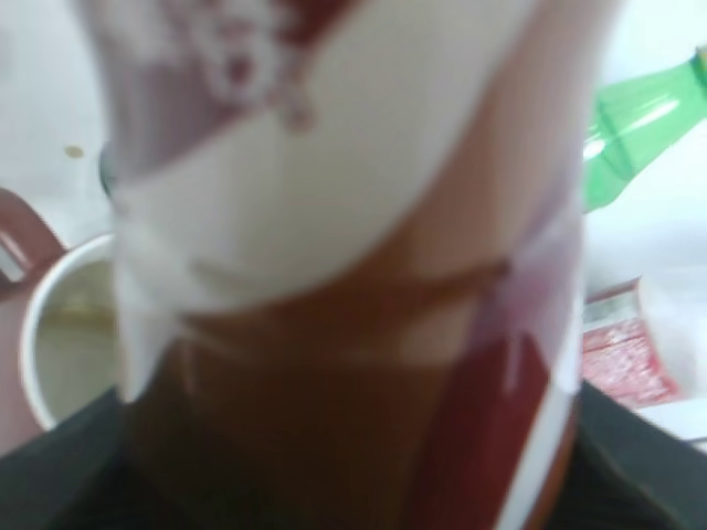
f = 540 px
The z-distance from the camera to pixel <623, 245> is 13.2 inches.
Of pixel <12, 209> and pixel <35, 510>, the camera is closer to pixel <35, 510>.
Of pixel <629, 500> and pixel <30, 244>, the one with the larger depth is pixel <30, 244>.
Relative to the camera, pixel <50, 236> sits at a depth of 6.6 inches.
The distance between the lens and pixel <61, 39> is 10.0 inches.
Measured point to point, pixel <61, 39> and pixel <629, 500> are 11.1 inches apart.
